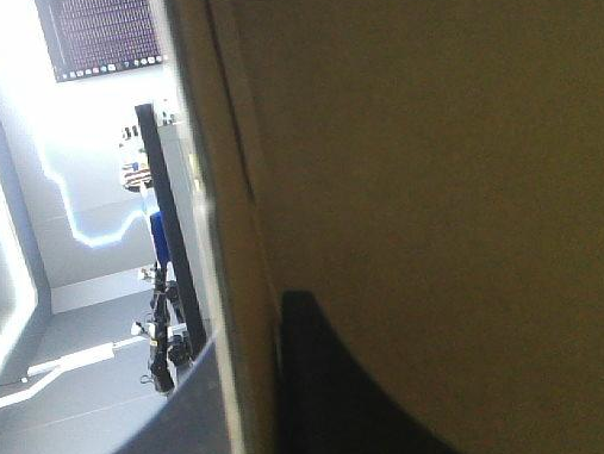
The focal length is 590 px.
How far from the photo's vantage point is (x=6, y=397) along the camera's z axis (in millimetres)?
1892

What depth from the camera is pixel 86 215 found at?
3.930 m

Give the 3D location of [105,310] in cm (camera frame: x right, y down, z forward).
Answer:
(-136.1, 57.7, 408.0)

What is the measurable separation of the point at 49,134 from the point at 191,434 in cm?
397.5

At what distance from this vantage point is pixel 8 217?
3.531 metres

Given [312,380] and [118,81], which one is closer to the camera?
[312,380]

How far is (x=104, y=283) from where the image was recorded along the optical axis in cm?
413.4

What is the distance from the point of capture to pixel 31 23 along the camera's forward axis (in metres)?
3.391

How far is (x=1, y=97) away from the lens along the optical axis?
3.493 meters

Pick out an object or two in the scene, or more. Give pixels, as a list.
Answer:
- board (465, 163)

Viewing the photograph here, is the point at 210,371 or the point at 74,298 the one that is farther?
the point at 74,298

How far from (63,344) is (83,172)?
111.8cm

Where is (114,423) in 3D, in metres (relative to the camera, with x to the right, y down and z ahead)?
(-1.014, 1.061, 3.251)

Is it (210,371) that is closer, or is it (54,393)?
(210,371)

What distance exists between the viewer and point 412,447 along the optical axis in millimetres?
70

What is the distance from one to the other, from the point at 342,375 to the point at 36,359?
4.030m

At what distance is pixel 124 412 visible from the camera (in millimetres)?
3312

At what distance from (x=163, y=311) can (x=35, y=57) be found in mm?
2443
